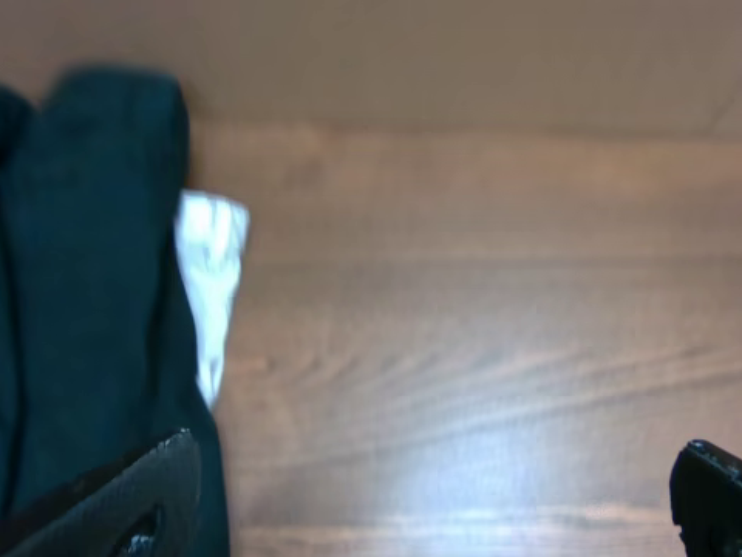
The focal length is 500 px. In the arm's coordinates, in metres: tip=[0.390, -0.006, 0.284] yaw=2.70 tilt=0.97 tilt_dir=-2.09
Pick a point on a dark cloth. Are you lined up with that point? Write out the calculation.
Dark cloth: pixel (64, 296)
Spot straight below the gripper: (390, 533)
Error right in the picture ≈ -0.216 m
Error up in the picture ≈ 0.128 m
Picture right, in the arm's axes = (cos(yaw), sin(yaw)) = (cos(2.70), sin(2.70)) = (-0.904, 0.427)
Picture up, in the arm's axes = (-sin(yaw), cos(yaw)) = (-0.427, -0.904)
Move = error right * picture right + error up * picture up = -0.216 * (-0.904, 0.427) + 0.128 * (-0.427, -0.904) = (0.141, -0.208) m
Target = tip + move = (0.390, -0.006) + (0.141, -0.208) = (0.531, -0.214) m
Distance to move = sqrt(0.141^2 + (-0.208)^2) = 0.251 m
Lined up (within 0.02 m)? 0.251 >= 0.02, so no
